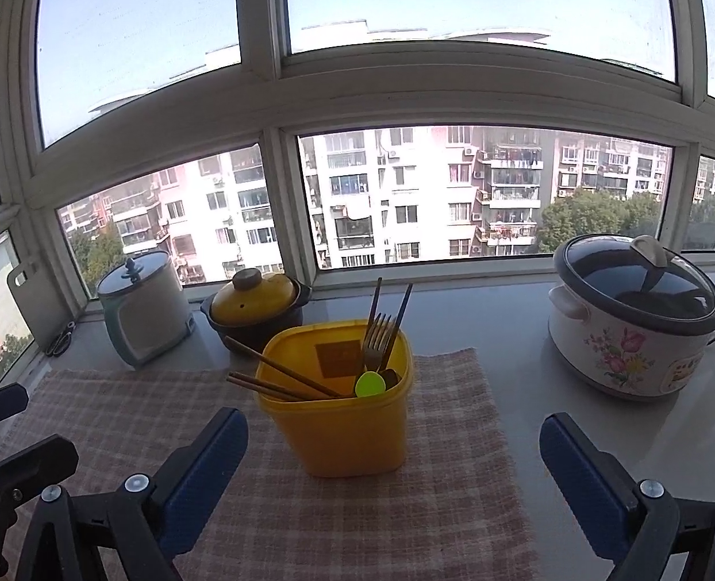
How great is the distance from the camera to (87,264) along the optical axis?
2.492 ft

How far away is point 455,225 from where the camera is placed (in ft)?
2.246

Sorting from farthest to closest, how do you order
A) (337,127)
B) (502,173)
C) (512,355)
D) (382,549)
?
(502,173)
(337,127)
(512,355)
(382,549)

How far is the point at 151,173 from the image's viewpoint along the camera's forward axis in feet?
2.101

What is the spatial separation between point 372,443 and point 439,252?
0.490m

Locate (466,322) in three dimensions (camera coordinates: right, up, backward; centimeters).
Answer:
(18.2, -5.4, -57.4)

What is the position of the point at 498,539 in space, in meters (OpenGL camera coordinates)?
(0.130, -0.240, -0.259)

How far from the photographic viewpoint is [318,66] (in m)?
0.520

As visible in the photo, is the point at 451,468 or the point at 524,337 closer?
the point at 451,468

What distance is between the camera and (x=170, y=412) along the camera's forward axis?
1.523ft

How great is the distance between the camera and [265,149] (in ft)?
1.891

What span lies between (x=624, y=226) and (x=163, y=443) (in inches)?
39.61

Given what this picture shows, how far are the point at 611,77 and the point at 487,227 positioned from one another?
16.99 inches

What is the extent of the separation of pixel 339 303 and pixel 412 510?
42.9 cm

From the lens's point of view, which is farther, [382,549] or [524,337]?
[524,337]

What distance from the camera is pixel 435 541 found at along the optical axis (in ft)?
0.899

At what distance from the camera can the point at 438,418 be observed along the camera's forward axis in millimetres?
411

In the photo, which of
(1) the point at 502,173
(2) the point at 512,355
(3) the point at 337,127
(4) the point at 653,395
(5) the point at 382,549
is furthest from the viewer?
(1) the point at 502,173

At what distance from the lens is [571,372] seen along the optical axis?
0.433 metres

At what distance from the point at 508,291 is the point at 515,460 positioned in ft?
1.249

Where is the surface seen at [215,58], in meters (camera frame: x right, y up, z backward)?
(-0.262, 0.413, -0.497)

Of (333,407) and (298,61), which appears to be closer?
(333,407)

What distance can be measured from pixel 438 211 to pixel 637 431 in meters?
0.525
